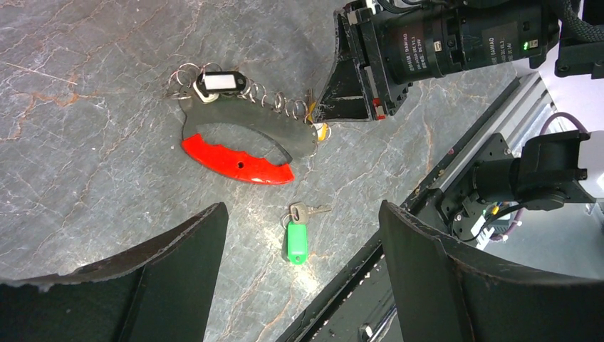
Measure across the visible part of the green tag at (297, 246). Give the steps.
Real size ≈ 4.2 cm
Edges: (297, 224), (297, 264)
Size in the image = 264 - 224 = 40 px
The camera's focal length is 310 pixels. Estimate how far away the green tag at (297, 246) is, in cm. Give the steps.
Distance = focal length * real size / size in the image = 310 * 4.2 / 40 = 32.5 cm
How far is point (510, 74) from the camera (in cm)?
56.6
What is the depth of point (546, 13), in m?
0.193
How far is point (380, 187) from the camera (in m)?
0.399
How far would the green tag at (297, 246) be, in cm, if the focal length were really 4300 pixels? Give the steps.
Distance = focal length * real size / size in the image = 4300 * 4.2 / 40 = 451.5 cm
